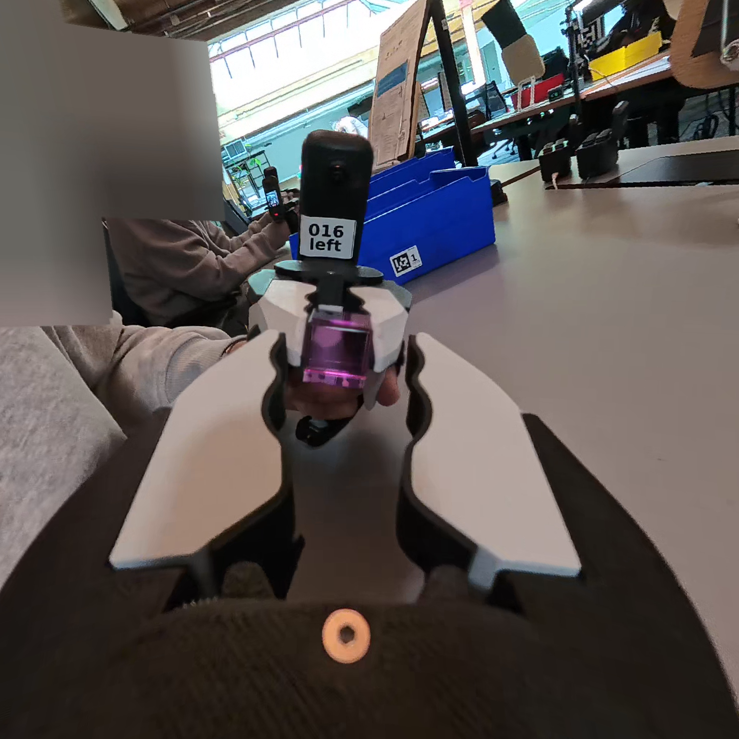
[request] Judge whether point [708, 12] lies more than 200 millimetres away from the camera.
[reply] yes
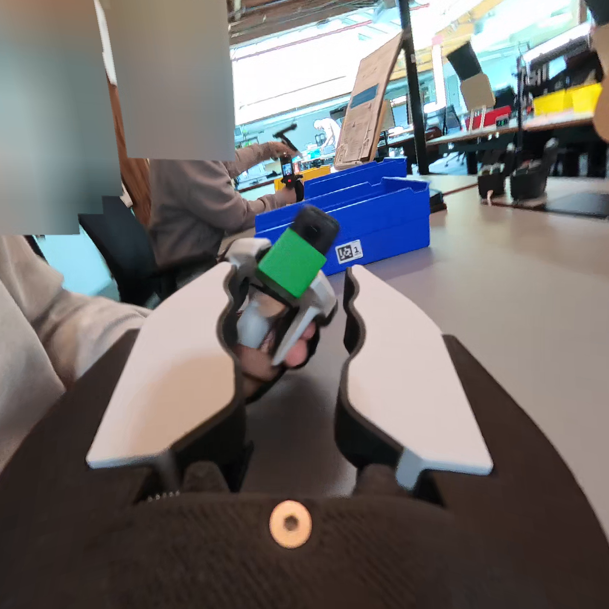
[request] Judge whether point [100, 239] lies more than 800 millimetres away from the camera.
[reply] yes
